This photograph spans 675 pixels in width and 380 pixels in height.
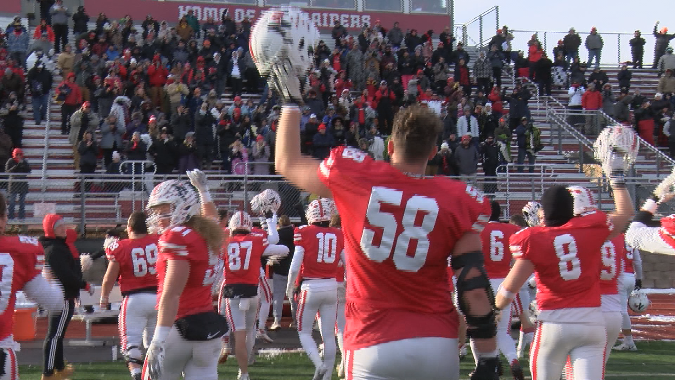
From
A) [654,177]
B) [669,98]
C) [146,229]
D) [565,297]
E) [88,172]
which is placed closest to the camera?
[565,297]

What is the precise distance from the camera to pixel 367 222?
3178mm

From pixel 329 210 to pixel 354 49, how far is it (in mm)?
12034

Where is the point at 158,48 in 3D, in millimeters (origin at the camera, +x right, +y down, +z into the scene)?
(-4245, -3354, 19266)

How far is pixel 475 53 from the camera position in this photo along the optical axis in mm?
25406

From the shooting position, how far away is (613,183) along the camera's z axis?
5535mm

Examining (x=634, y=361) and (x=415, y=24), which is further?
(x=415, y=24)

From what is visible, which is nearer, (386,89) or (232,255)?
(232,255)

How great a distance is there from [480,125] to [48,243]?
12.7 metres

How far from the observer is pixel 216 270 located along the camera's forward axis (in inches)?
208

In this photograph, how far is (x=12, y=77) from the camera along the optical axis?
17.1 m

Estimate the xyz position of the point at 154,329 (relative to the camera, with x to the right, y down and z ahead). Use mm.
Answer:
(-1629, 1239, 7223)

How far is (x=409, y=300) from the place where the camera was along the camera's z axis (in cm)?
320

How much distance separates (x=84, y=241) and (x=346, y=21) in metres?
13.6

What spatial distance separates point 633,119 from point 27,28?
1617 centimetres

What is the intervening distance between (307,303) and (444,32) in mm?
15351

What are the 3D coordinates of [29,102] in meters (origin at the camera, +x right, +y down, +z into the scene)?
(-7.10, -2.01, 18.75)

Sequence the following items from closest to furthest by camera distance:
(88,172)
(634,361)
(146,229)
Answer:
(146,229) < (634,361) < (88,172)

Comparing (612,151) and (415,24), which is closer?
(612,151)

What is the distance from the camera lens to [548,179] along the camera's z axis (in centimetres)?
1639

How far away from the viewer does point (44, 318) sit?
13.9 metres

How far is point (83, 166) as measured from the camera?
50.6 feet

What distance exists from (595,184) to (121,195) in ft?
30.7
